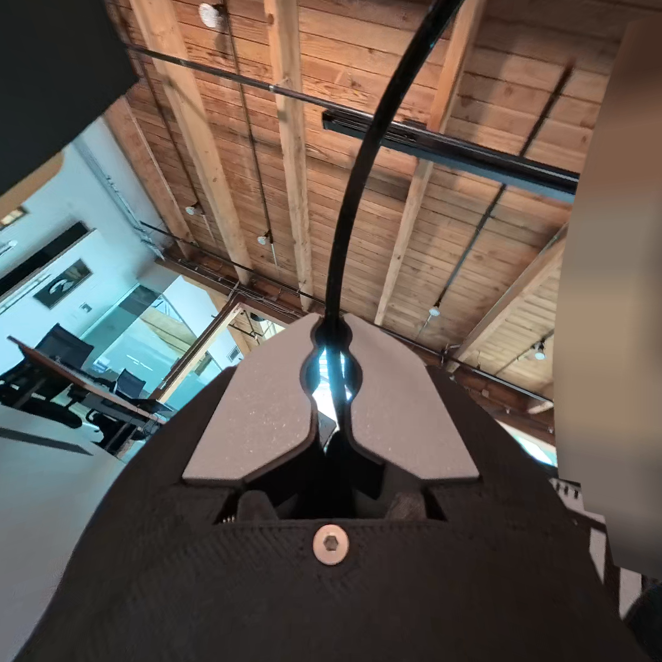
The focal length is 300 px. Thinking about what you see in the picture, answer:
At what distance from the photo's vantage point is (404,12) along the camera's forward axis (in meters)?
1.923

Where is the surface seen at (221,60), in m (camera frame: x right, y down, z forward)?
(-0.959, -2.386, 2.730)

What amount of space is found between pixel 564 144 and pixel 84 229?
18.562 feet

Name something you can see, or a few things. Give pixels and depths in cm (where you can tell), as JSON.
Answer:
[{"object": "timber ceiling", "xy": [348, 53], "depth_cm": 222.7}, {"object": "black cable", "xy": [367, 145]}]

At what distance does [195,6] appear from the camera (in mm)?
2500

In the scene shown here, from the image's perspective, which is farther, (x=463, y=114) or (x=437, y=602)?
(x=463, y=114)

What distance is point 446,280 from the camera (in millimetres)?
3412

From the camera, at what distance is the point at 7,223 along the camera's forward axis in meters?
3.652

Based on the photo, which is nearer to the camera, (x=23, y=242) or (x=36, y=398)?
(x=36, y=398)

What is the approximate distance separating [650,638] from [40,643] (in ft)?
1.294

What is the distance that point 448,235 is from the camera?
9.724ft

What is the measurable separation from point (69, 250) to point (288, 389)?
18.053 ft

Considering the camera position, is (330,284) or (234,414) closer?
(234,414)

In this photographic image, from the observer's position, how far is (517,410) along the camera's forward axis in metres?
4.248

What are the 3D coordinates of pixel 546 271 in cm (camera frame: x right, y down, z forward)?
(182.2, -49.8, 251.7)

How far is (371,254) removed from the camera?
12.054 feet

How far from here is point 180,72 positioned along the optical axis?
112.15 inches

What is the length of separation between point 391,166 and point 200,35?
1.974 meters
